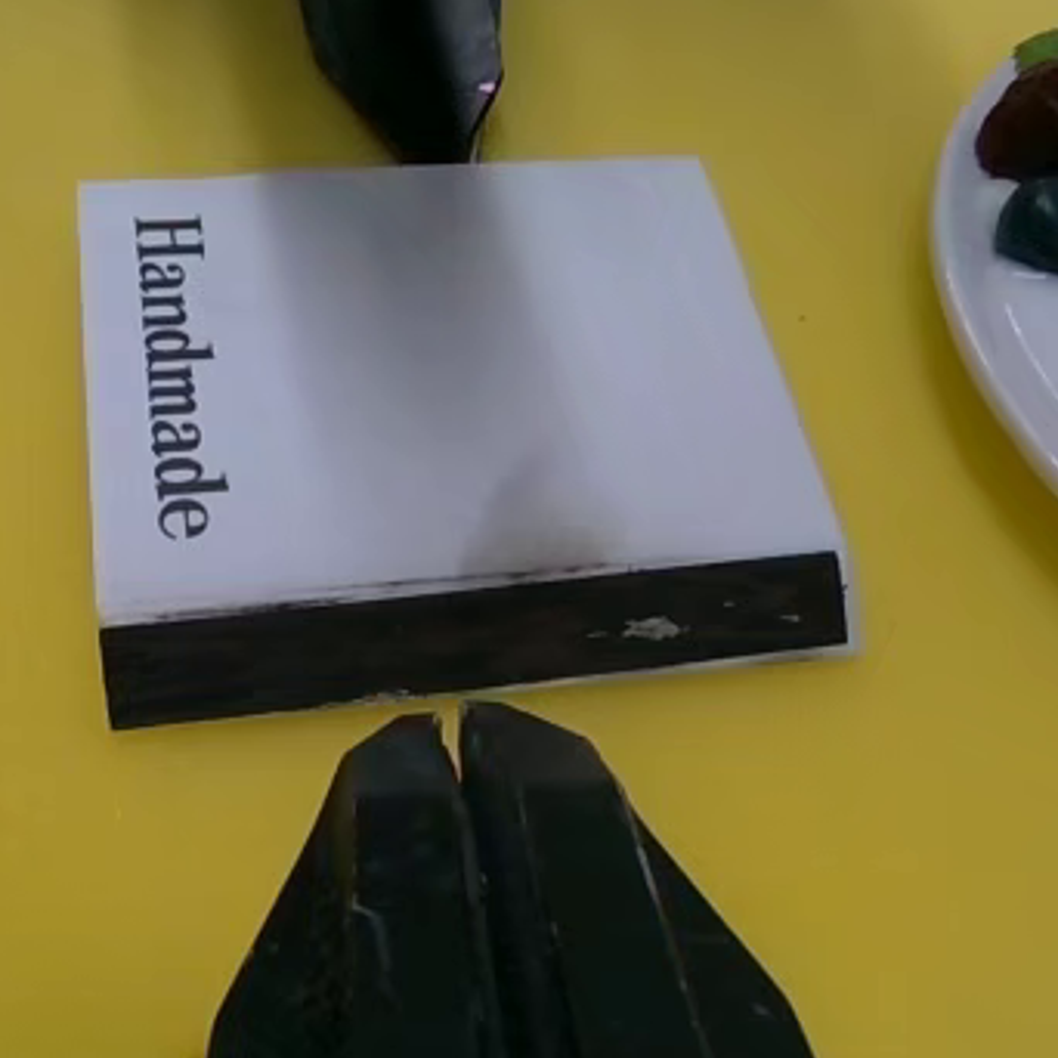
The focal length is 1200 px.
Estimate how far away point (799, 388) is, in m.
0.160
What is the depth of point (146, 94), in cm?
17.9
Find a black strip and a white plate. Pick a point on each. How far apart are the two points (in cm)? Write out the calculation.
Black strip: pixel (190, 669), depth ≈ 13.4 cm
White plate: pixel (1056, 360), depth ≈ 14.7 cm
Difference in the image plane ≈ 11.2 cm
Depth difference = 14.7 - 13.4 = 1.3 cm
Straight-line distance = √(difference in the image plane² + depth difference²) = √(11.2² + 1.3²) = 11.3 cm
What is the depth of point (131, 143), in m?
0.174
